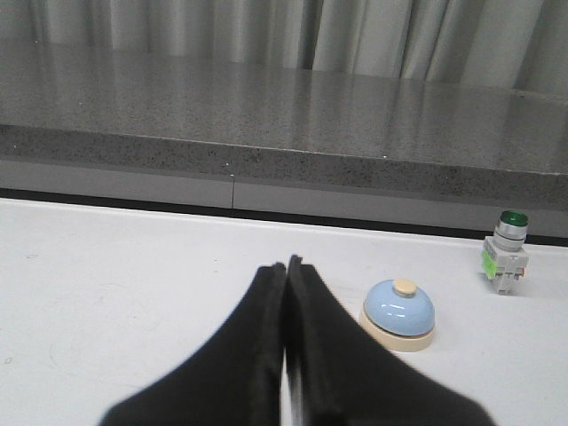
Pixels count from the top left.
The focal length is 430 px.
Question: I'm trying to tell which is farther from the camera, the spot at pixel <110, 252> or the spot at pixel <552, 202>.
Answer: spot at pixel <552, 202>

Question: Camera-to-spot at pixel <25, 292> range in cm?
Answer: 38.6

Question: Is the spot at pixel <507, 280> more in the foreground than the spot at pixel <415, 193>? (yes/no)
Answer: yes

